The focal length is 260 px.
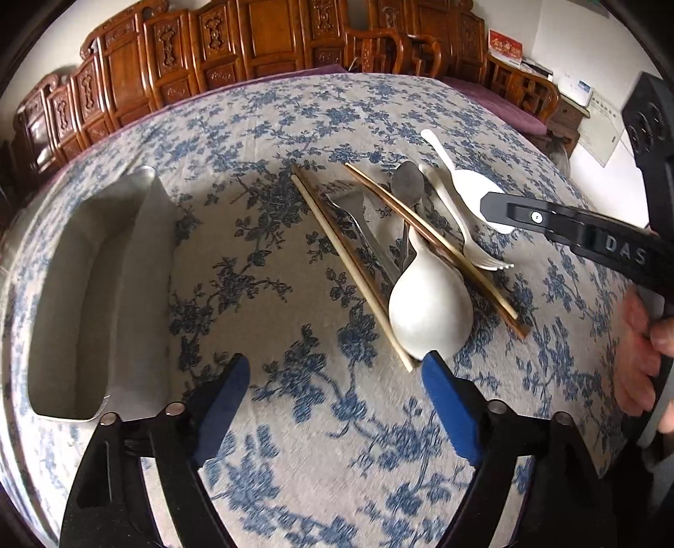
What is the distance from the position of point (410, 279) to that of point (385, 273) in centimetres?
2.9

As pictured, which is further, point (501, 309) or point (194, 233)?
point (194, 233)

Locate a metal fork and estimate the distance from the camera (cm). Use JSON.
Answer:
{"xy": [354, 207], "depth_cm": 20.3}

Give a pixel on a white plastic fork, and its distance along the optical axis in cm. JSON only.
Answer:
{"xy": [491, 264], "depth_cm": 17.8}

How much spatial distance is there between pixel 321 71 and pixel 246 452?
1210 millimetres

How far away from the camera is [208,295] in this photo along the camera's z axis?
0.548 feet

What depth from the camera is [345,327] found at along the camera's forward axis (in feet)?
0.51

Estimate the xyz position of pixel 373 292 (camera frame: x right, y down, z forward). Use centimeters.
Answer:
(2.4, 0.4, 16.8)

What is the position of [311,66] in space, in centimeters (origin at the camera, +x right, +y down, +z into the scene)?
(-11.3, -99.0, 85.0)

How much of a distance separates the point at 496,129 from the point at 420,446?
49.7 cm

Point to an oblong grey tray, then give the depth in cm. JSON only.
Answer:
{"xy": [127, 261], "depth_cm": 11.6}

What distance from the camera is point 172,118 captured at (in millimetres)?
367

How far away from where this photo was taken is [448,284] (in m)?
0.14

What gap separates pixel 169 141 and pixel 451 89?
0.63 metres

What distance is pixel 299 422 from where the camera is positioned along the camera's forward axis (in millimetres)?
128

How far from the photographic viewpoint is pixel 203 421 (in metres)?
0.07

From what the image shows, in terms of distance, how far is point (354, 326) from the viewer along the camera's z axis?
6.18 inches

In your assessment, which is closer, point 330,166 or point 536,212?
point 536,212

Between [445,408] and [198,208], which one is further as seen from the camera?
[198,208]

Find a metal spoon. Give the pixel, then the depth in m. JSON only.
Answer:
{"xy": [407, 179], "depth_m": 0.210}

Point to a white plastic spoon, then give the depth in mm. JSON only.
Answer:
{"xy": [468, 177], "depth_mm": 149}

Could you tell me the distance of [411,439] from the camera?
0.400 ft

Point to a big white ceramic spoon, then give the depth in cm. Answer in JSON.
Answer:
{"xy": [430, 308], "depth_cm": 13.9}
